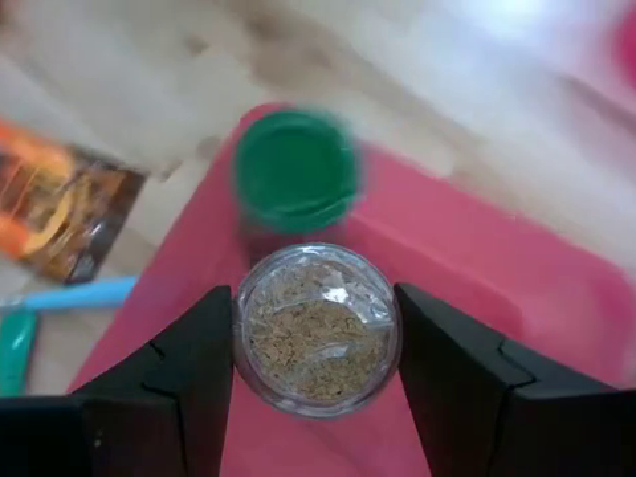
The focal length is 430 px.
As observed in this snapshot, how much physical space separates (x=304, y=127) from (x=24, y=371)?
0.20m

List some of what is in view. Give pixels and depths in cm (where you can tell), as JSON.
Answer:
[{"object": "pink tray", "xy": [494, 305], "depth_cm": 24.8}, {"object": "green-lidded jar", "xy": [296, 168], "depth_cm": 14.2}, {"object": "clear spice jar", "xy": [317, 329]}, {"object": "orange snack packet", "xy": [15, 192], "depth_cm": 22.9}, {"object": "wooden desk", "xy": [123, 66], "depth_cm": 26.7}]

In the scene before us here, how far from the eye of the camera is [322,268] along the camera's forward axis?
98 millimetres

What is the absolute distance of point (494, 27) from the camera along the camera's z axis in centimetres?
29.3

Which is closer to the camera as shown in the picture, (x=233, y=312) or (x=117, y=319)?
(x=233, y=312)

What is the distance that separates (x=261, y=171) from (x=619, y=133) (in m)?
0.25

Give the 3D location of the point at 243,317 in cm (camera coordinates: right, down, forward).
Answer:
(-1.6, 1.7, 9.2)

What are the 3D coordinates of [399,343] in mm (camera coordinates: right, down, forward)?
(17, 23, 95)

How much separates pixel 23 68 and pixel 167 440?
0.994 ft

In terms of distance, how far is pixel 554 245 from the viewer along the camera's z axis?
0.26 m

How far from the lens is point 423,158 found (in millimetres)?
266

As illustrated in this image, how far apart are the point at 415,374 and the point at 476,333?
0.02m

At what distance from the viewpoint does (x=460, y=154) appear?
0.882 ft

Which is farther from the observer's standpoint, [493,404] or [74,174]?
[74,174]

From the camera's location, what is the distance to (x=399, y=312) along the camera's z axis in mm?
105

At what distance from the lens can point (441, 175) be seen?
0.27m

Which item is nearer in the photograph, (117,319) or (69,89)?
(117,319)

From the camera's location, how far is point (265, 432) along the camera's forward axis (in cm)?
22.3
